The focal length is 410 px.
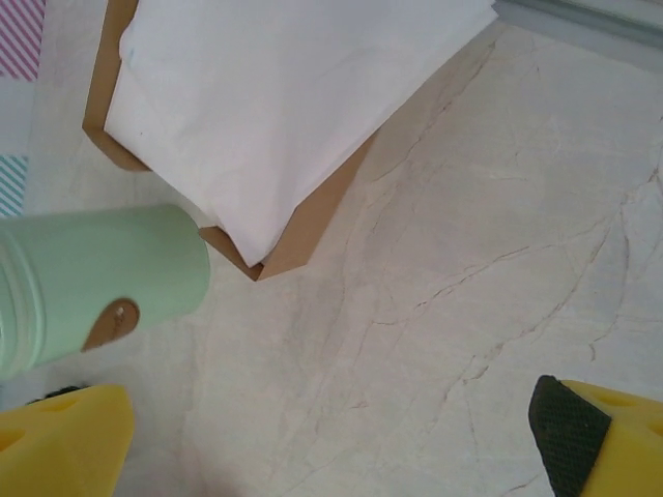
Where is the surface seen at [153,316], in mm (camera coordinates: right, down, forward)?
(-137, 53, 321)

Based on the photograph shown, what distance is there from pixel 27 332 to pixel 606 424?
280 millimetres

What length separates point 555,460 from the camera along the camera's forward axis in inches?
3.33

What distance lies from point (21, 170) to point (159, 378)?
0.304 m

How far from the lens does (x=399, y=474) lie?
0.292m

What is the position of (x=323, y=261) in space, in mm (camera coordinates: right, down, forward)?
(-2, 8, 297)

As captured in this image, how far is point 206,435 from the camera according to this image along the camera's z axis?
1.292 feet

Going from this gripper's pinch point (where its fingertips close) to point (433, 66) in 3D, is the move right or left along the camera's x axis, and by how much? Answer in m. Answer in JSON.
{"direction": "right", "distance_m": 0.045}

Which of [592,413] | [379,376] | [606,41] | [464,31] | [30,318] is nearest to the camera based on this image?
[592,413]

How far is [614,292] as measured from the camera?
0.210m

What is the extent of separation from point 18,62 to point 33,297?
331mm

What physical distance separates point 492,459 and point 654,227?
165 millimetres

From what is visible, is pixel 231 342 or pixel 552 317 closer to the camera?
pixel 552 317

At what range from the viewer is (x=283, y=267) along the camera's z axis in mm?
275

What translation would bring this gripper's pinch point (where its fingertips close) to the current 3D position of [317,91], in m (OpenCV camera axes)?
(-0.006, -0.119, 0.124)

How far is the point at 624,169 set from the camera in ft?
0.657

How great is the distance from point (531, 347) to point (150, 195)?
33.7 cm

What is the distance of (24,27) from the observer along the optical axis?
414 millimetres

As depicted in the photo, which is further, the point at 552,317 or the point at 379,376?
the point at 379,376

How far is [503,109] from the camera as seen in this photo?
223 mm

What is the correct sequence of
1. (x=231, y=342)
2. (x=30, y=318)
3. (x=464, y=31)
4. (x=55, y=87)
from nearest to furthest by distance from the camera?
1. (x=464, y=31)
2. (x=30, y=318)
3. (x=231, y=342)
4. (x=55, y=87)

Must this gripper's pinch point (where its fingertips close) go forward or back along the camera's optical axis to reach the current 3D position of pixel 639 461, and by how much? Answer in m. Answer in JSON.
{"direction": "back", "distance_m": 0.030}

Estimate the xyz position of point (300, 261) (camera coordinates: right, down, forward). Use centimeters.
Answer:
(-1.8, 0.8, 29.2)

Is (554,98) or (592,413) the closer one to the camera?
(592,413)

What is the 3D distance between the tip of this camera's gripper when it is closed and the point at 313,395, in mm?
241

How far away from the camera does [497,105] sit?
0.224 m

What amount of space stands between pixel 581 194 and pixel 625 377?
0.328 feet
